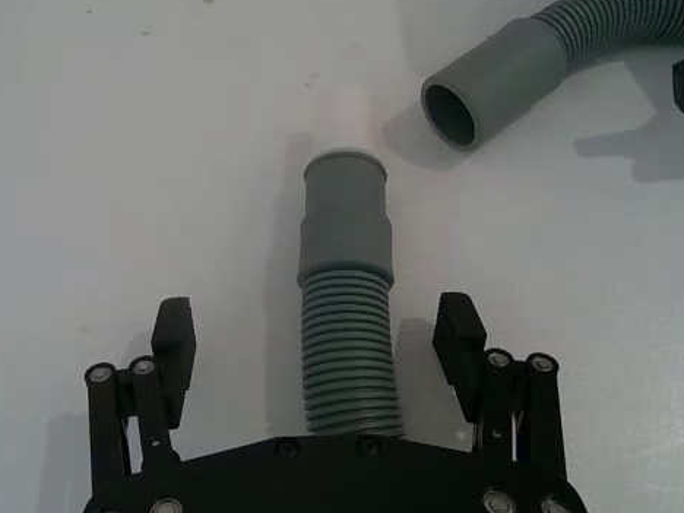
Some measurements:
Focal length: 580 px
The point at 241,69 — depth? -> 0.196 m
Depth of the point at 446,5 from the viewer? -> 0.227 m
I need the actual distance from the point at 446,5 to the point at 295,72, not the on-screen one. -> 0.072 m
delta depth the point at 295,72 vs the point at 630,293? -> 0.033 m
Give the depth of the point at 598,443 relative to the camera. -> 0.144 m
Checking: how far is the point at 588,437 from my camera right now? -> 0.145 m
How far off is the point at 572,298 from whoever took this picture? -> 0.163 m
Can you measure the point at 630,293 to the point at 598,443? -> 0.046 m
